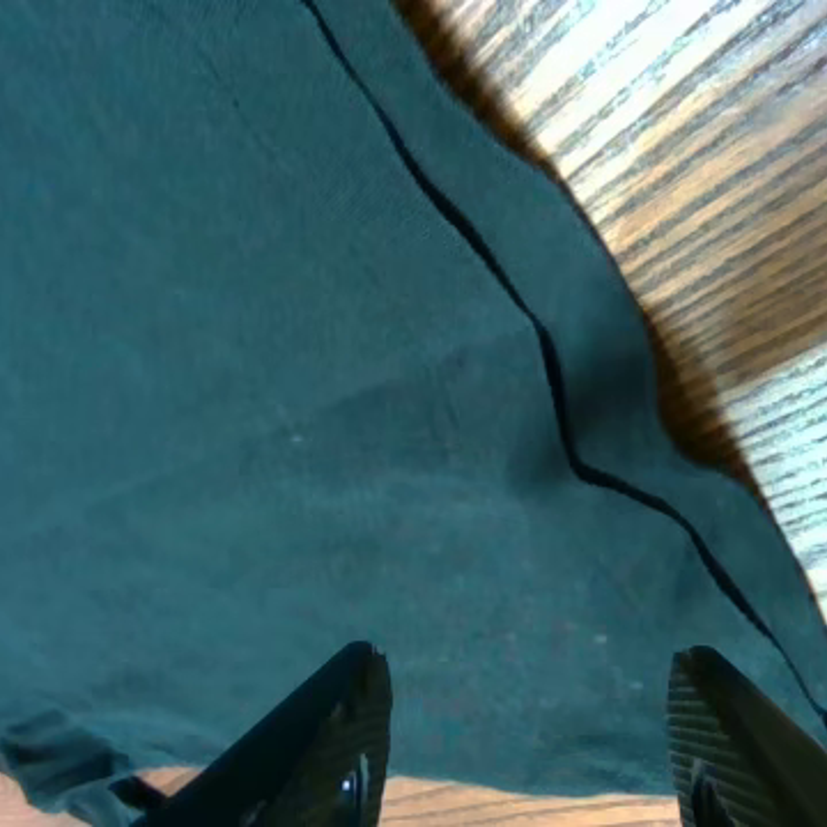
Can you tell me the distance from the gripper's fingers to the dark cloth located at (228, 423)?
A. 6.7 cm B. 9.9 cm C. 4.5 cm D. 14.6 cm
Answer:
B. 9.9 cm
